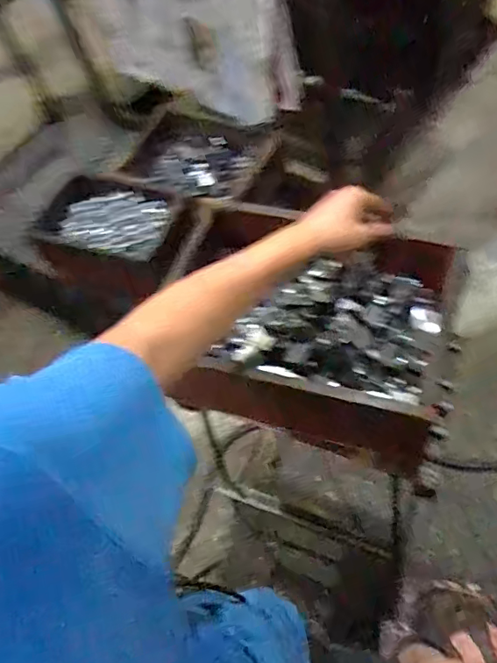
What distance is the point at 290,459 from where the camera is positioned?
4.207ft

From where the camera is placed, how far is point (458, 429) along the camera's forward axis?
1302 mm

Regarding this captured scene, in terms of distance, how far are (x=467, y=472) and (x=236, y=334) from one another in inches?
37.19

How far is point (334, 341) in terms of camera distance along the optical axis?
1.905 feet

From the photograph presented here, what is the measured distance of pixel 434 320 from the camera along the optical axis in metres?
0.589

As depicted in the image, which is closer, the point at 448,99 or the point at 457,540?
the point at 457,540

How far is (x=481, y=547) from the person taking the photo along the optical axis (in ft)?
3.764

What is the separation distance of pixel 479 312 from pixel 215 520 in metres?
0.977

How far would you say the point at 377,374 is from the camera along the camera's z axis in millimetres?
565

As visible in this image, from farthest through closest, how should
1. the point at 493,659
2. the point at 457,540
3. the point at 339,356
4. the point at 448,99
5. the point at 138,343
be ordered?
the point at 448,99 → the point at 457,540 → the point at 493,659 → the point at 339,356 → the point at 138,343

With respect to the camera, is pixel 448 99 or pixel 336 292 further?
pixel 448 99

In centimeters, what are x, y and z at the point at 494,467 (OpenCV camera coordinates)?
(68.0, 38.2, 122.6)

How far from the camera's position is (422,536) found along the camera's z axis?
1.150 m

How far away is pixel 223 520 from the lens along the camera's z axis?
1.272 metres

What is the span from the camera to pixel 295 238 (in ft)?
1.658

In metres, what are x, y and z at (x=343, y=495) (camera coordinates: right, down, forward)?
(0.255, 0.441, 1.237)

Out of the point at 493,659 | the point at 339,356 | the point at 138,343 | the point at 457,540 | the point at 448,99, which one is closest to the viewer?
the point at 138,343

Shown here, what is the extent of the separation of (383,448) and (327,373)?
133mm

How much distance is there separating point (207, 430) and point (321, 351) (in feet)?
2.663

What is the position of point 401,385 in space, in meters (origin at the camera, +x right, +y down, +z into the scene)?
(0.186, 0.068, 0.562)

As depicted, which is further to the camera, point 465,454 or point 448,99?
point 448,99

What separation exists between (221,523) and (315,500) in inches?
10.03

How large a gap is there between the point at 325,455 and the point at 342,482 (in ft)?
0.278
